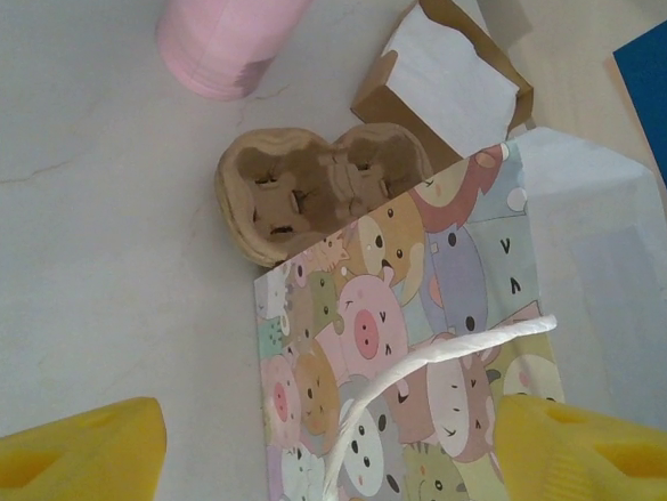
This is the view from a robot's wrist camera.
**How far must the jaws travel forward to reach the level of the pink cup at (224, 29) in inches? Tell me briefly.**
About 12.2 inches.

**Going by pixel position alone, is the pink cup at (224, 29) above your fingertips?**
Yes.

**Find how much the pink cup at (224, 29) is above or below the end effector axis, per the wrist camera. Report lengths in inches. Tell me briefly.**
3.1 inches up in the wrist view.

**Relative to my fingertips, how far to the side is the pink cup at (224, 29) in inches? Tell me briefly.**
3.1 inches to the left or so.

